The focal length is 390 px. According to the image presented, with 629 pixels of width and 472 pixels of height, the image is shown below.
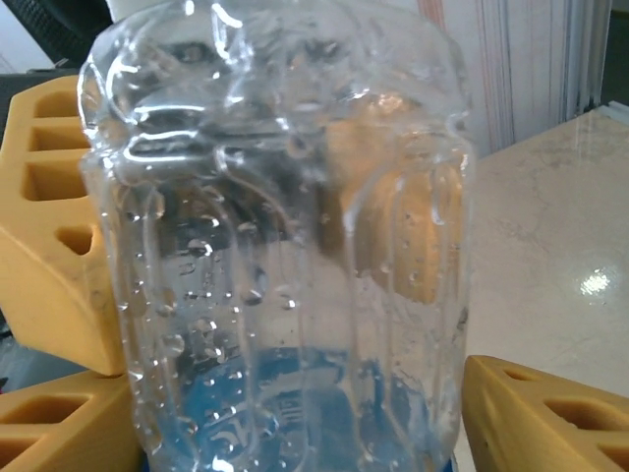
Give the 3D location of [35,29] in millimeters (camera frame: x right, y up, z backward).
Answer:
(-127, 94, -177)

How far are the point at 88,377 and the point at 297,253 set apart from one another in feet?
0.186

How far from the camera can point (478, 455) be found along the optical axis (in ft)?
0.275

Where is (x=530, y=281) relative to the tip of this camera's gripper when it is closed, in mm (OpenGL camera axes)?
(276, -27, -394)

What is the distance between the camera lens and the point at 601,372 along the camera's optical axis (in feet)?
1.271

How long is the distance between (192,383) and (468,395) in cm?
6.2

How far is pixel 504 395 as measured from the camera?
0.072 meters

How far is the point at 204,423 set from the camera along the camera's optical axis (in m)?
0.064

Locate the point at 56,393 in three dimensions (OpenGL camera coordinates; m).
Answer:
(-0.048, -0.030, -0.072)

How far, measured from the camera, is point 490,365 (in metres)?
0.084

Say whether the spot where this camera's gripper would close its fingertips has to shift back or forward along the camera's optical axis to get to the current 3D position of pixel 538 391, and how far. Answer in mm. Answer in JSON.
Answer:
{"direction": "back", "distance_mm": 21}

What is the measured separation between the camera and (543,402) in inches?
2.72

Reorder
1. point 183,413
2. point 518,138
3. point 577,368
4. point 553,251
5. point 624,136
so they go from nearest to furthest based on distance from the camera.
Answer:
point 183,413 < point 577,368 < point 553,251 < point 624,136 < point 518,138

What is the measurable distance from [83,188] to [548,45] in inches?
31.71

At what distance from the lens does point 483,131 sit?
74.0 cm

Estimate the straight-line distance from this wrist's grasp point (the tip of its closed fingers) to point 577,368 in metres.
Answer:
0.423

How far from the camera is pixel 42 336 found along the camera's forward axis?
68mm

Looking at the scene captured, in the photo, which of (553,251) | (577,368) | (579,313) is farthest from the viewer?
(553,251)

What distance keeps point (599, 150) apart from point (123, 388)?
74.0cm

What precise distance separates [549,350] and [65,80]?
487mm

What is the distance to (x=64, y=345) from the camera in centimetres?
6.5

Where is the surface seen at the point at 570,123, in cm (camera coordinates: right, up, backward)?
(45.5, 19.4, -67.6)

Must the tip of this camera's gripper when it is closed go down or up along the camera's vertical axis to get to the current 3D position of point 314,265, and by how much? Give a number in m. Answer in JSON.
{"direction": "up", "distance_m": 0.030}

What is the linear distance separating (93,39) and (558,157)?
0.678m

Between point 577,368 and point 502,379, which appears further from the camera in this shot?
point 577,368

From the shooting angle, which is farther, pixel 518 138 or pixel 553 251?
pixel 518 138

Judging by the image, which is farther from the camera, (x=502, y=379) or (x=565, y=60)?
(x=565, y=60)
